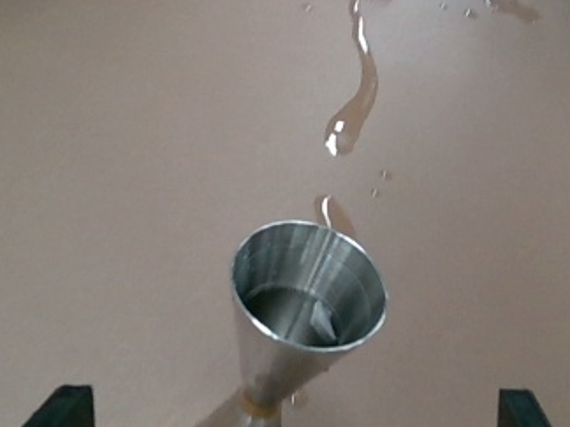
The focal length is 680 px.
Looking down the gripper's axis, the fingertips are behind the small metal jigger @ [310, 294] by 0.064 m.
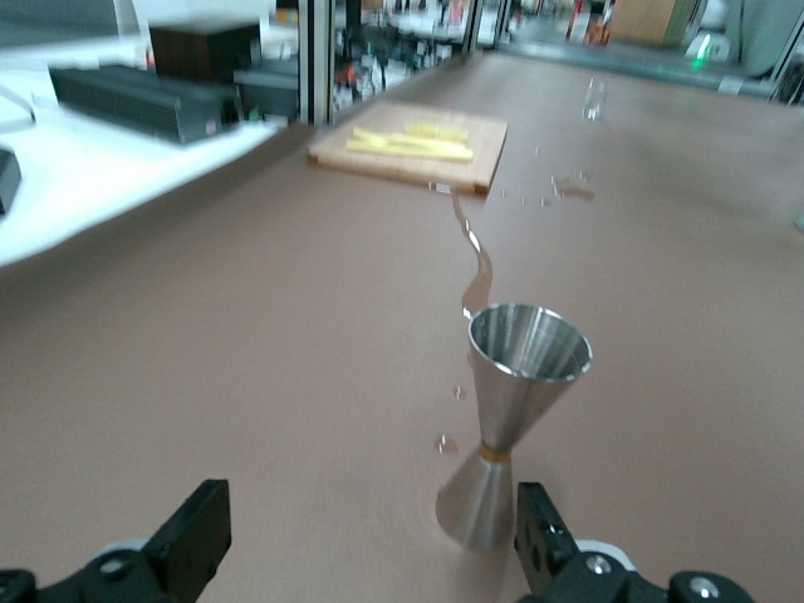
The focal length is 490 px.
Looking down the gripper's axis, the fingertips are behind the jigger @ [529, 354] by 0.046 m.
